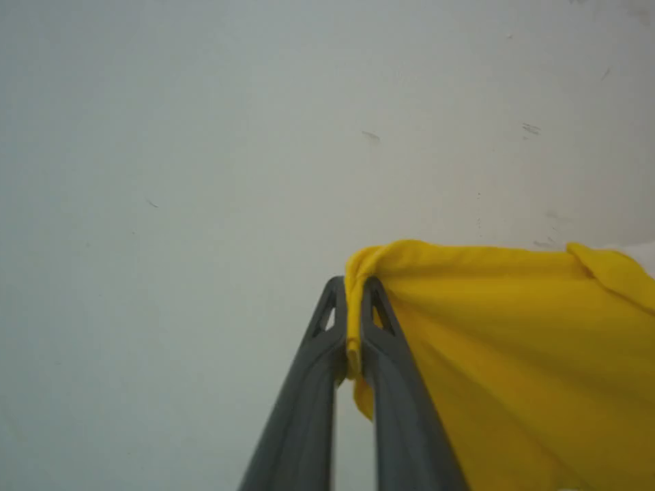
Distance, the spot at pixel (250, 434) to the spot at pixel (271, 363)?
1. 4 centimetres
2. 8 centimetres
2
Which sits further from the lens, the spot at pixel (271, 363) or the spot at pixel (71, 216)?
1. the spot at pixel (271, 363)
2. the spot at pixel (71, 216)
2
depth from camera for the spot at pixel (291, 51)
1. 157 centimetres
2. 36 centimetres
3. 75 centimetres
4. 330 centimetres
2
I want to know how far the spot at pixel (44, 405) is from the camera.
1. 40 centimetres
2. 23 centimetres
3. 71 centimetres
1
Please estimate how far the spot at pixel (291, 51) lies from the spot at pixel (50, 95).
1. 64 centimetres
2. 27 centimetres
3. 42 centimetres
2
